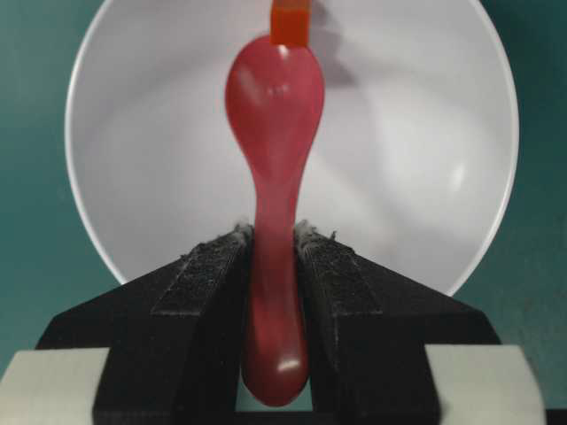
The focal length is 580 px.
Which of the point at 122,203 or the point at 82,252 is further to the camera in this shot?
the point at 82,252

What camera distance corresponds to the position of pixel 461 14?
0.186 meters

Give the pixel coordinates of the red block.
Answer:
(291, 21)

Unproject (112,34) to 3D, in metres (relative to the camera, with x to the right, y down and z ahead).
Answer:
(-0.059, -0.065, 0.201)

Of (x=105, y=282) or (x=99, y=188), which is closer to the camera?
(x=99, y=188)

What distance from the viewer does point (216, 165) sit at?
9.80 inches

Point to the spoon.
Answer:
(274, 98)

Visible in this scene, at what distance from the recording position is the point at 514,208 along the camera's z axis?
25.3cm

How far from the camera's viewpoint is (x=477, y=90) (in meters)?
0.195

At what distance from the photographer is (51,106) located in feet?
0.895

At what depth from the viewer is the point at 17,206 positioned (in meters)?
0.282

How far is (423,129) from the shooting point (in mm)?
226

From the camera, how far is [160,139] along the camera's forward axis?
9.26 inches

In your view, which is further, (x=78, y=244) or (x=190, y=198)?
(x=78, y=244)

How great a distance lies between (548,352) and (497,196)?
11.1 centimetres

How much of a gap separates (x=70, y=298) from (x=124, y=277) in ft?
0.309

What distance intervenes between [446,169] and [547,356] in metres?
0.110

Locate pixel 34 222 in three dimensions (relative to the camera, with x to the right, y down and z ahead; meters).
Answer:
(-0.120, 0.001, 0.282)

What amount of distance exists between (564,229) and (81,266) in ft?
0.735
